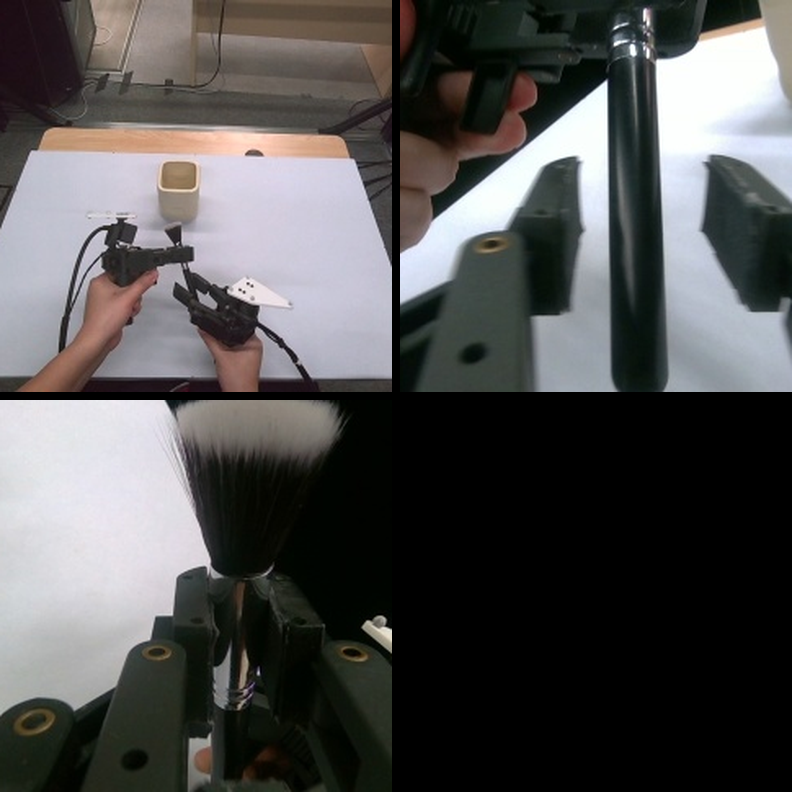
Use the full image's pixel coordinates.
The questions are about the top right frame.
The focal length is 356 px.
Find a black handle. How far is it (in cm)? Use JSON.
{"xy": [635, 213], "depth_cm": 8.8}
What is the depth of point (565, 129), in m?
0.46
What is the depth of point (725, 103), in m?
0.31
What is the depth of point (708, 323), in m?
0.16
